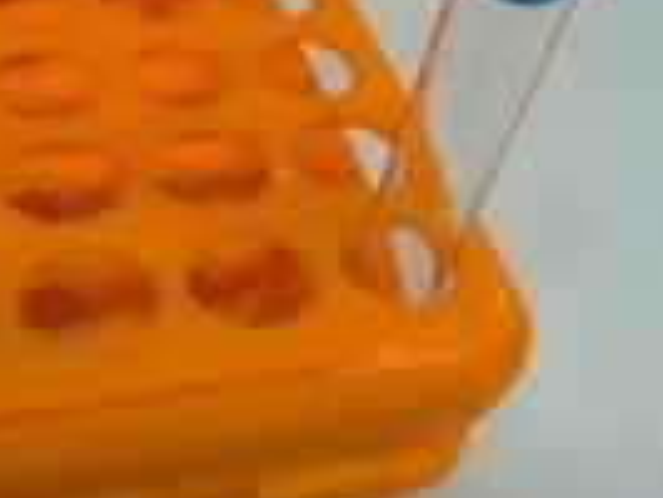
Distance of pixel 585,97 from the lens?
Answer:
Approximately 28.2 cm.
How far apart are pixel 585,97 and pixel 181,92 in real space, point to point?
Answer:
Approximately 13.7 cm.
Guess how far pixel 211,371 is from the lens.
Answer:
Approximately 14.3 cm.
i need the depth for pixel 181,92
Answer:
Approximately 18.1 cm.
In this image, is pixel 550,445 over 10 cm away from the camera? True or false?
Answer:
True.
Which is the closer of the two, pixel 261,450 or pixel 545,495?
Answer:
Pixel 261,450.
